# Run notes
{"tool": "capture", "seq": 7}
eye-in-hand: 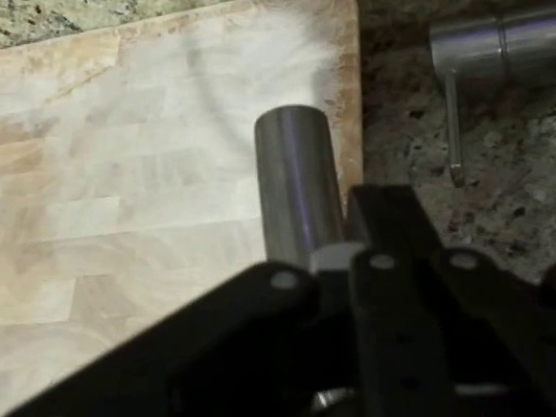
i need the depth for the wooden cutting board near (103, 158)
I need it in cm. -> 43.7 cm
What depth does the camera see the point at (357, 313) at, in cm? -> 10.7 cm
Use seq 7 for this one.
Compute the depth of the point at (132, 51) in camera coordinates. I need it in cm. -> 47.2 cm
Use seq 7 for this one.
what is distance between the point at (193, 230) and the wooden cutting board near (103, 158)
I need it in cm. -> 8.9 cm
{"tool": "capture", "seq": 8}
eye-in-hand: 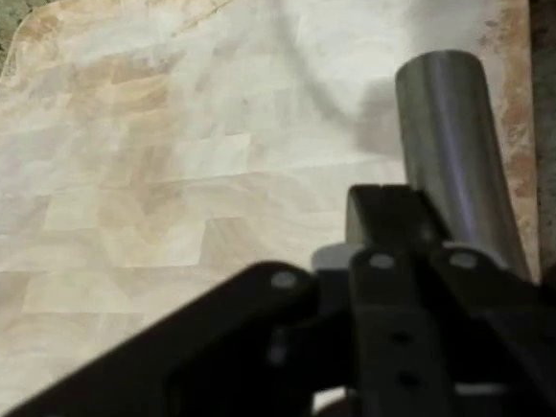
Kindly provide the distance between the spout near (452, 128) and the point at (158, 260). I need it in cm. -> 23.9 cm
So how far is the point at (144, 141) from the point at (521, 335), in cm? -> 34.5 cm
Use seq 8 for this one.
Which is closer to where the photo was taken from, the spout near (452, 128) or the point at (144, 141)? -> the spout near (452, 128)
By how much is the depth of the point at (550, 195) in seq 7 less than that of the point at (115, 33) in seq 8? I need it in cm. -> 7.6 cm
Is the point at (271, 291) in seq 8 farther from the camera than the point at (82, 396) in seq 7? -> yes
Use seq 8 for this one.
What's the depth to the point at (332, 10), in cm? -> 39.4 cm
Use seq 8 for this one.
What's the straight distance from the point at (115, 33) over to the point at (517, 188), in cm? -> 29.6 cm
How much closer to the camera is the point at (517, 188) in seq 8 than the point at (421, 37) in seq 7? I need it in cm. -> 17.8 cm
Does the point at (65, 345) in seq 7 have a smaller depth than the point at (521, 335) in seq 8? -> no
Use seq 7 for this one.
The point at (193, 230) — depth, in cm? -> 39.0 cm
